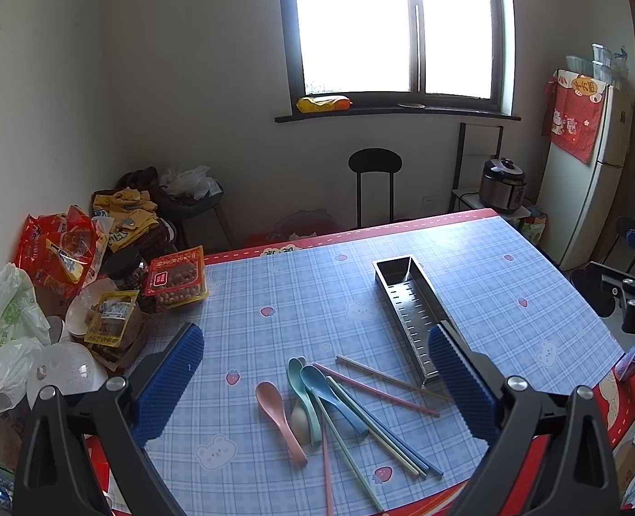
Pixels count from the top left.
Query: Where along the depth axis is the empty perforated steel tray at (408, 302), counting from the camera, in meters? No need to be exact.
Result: Approximately 0.55 meters.
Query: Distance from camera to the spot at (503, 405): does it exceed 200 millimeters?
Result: No.
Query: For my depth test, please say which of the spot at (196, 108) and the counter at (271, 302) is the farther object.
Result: That's the spot at (196, 108).
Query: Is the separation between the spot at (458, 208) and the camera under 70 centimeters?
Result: No.
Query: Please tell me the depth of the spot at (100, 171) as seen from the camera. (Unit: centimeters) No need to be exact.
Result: Around 86 centimeters.
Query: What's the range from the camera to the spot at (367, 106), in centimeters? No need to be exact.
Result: Maybe 127 centimeters.
